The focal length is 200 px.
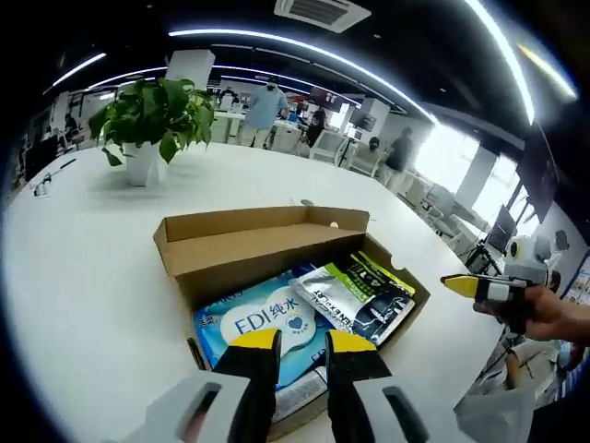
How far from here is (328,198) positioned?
629mm

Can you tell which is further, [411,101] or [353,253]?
[411,101]

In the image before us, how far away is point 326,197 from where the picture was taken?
636 millimetres

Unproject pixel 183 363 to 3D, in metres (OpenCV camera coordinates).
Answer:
(-0.132, 0.134, 0.151)

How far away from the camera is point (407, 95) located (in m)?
3.004

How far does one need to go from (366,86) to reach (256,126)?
3.625 m

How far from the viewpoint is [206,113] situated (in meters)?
0.382

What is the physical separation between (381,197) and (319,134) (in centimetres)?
184.6

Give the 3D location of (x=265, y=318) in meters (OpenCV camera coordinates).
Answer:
(-0.040, 0.082, 0.191)

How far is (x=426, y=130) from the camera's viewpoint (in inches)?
147.36

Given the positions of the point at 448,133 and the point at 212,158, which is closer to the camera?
the point at 212,158

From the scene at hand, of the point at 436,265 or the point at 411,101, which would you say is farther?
the point at 411,101

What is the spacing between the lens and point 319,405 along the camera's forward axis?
15.9 cm

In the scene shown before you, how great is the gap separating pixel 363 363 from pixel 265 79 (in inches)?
254.42

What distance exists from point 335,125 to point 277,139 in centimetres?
275.4

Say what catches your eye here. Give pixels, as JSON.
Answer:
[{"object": "broad white table", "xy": [83, 277]}, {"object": "potted plant", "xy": [152, 120]}]

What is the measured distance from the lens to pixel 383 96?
384.8 centimetres

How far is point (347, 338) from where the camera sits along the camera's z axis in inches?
3.53
